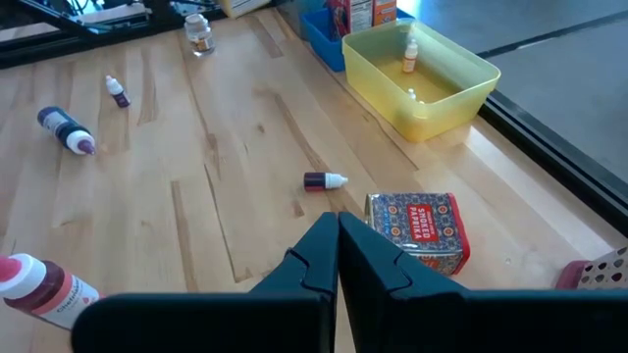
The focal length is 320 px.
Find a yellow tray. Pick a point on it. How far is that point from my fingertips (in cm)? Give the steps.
Where the fingertips would meet: at (342, 231), depth: about 10.9 cm
Yellow tray: at (452, 79), depth: about 45.0 cm
Forward = object depth - fingertip depth = 45.0 - 10.9 = 34.1 cm
Right of the fingertips: about 19.0 cm
Down from the fingertips: about -15.7 cm
Straight-line distance = sqrt(forward^2 + right^2 + down^2) = sqrt(34.1^2 + 19.0^2 + (-15.7)^2) = 42.1 cm
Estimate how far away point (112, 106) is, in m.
0.49
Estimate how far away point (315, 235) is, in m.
0.09
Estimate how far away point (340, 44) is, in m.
0.47
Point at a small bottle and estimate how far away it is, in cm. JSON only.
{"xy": [42, 290], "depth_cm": 22.4}
